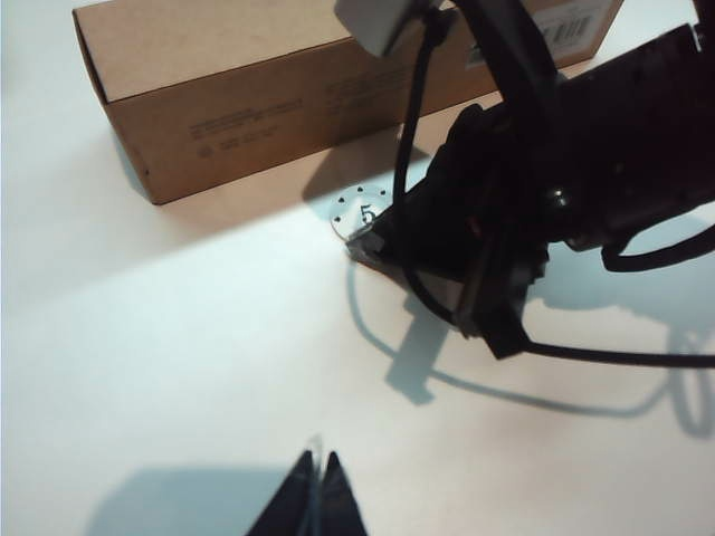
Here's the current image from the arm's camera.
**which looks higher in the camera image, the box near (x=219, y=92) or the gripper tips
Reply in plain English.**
The box near (x=219, y=92) is higher in the camera image.

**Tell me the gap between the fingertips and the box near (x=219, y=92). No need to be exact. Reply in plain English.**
Straight-line range from the fingertips to the box near (x=219, y=92): 7 inches.

